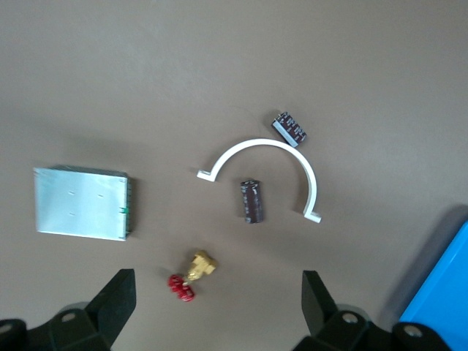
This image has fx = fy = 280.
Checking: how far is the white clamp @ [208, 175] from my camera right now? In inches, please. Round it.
It's roughly 16 inches from the lens.
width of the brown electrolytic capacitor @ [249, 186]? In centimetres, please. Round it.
Best guess: 3 centimetres.
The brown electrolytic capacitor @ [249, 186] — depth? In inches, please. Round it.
I'd estimate 17 inches.
